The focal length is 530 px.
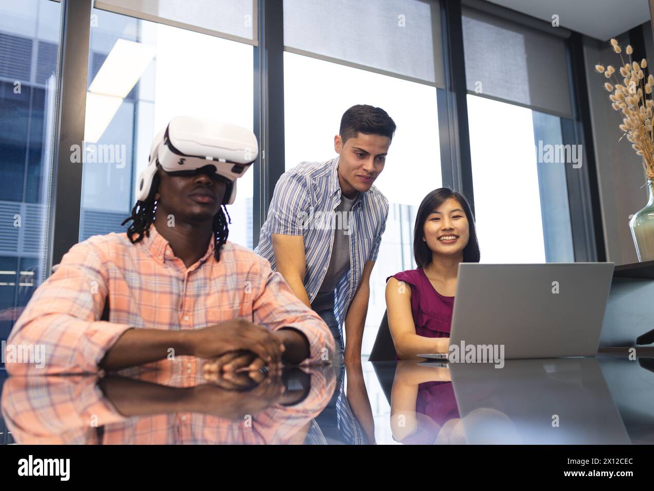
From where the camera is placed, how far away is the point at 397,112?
368cm

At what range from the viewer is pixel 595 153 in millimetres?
4456

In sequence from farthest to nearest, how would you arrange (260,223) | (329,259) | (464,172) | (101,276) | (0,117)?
1. (464,172)
2. (260,223)
3. (0,117)
4. (329,259)
5. (101,276)

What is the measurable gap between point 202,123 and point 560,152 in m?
4.03

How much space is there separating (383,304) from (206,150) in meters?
2.49

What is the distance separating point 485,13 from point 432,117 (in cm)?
105

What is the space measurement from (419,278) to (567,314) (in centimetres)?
67

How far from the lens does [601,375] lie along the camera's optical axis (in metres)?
0.93

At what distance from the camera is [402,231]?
11.7 feet

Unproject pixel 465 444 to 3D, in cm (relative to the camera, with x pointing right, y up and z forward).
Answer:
(10, -14, 38)

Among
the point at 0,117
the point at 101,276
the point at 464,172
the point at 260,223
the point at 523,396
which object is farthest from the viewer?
the point at 464,172

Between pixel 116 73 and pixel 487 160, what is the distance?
263 centimetres

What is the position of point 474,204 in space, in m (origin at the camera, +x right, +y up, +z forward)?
(1.08, 0.30, 3.86)

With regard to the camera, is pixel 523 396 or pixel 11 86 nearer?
pixel 523 396

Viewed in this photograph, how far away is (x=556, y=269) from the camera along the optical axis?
3.96ft

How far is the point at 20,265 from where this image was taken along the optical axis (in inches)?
96.6

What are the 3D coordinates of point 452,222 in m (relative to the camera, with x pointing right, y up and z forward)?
(0.46, 0.08, 1.92)

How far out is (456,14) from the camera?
4.00 m

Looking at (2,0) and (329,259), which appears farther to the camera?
(2,0)

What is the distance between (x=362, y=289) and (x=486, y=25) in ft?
10.0

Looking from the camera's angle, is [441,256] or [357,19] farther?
[357,19]

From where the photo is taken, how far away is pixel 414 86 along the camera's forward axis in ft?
12.5

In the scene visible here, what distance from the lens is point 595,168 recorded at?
175 inches
